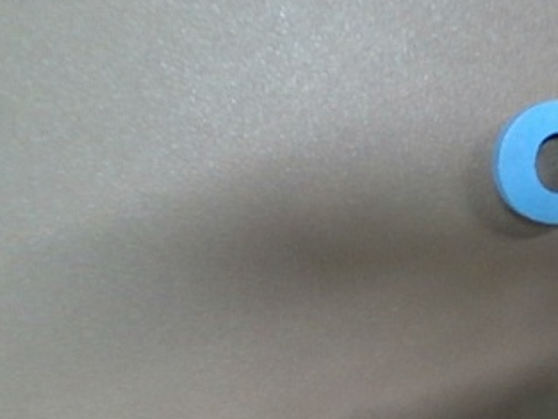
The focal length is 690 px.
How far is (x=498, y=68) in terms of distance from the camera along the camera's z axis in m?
0.135

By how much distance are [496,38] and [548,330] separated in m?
0.061

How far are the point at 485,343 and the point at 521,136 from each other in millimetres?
44

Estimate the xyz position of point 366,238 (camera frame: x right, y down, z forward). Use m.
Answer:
(0.018, 0.006, 0.141)

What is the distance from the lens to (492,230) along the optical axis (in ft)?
0.451

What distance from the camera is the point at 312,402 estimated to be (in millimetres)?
145

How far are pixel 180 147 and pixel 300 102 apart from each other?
0.025 m

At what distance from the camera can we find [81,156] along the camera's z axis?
0.483 ft

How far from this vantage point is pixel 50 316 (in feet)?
0.495

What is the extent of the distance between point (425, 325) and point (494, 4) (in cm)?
6.6

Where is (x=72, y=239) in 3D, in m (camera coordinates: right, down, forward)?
(-0.041, 0.007, 0.149)

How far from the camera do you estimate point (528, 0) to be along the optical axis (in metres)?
0.133

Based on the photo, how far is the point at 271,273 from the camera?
14.4 centimetres

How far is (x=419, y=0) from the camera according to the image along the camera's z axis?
0.447 ft

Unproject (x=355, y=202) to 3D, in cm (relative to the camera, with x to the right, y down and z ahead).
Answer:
(1.6, -0.1, 14.1)

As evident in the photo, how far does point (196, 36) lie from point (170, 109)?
1.5cm

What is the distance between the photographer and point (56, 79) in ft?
0.482

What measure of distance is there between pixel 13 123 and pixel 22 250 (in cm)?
2.5
